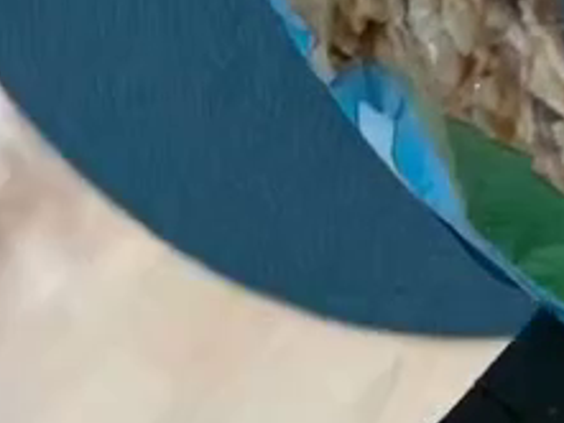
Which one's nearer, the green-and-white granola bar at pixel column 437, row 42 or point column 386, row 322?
the green-and-white granola bar at pixel column 437, row 42
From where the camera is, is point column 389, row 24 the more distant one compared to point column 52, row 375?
no
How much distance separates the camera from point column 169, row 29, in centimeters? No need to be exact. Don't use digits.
twenty-seven centimetres
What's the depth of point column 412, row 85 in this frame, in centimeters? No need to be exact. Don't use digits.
eight centimetres
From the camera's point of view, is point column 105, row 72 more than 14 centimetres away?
yes
